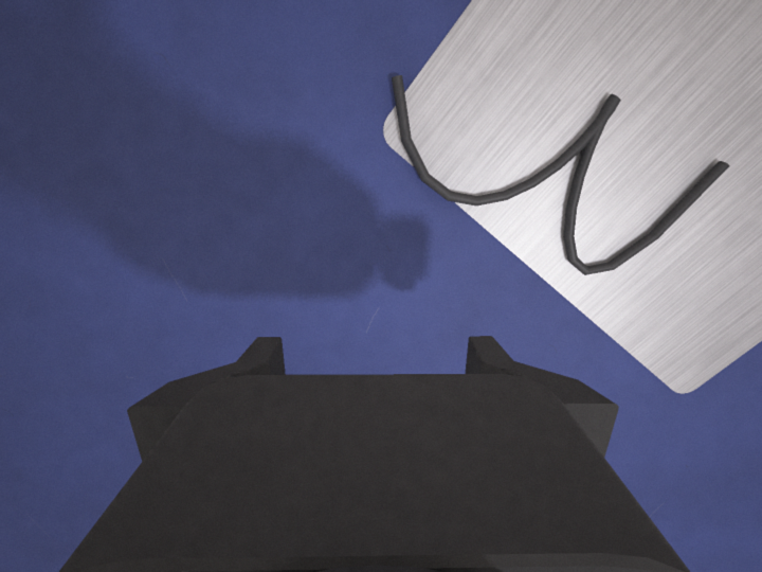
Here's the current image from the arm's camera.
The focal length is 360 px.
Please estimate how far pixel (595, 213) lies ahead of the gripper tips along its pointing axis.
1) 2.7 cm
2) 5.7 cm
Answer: 2
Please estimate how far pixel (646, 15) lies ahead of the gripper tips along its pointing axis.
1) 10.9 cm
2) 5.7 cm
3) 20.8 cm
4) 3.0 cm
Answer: 2
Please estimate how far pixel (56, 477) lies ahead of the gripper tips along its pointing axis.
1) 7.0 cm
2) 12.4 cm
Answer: 1
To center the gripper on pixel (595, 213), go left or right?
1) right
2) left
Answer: 1
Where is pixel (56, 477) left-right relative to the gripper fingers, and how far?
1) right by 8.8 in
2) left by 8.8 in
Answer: 2
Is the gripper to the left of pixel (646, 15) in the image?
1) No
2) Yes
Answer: 2
